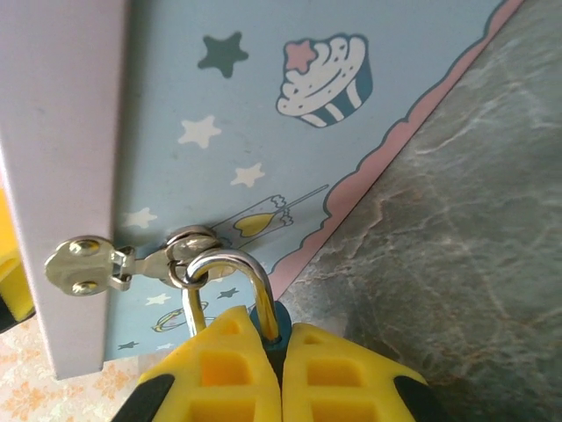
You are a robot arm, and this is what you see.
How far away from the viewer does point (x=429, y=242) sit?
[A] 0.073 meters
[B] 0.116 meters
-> [A]
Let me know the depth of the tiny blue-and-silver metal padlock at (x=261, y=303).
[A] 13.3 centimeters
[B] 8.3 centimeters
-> [B]
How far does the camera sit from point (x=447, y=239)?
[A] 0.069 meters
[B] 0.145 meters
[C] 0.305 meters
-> [A]
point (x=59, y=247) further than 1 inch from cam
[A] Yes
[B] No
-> [A]
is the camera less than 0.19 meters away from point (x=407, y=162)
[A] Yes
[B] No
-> [A]
